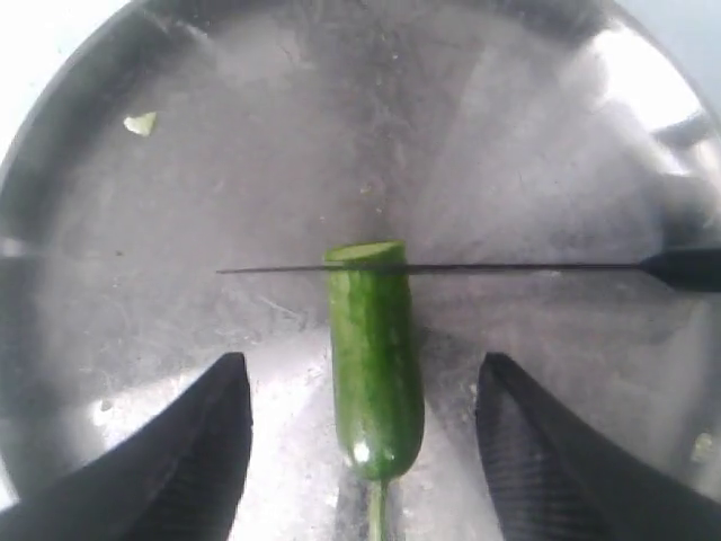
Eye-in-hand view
Measured along the approach axis, the fingertips are short of the knife near (682, 269) by 69 millimetres.
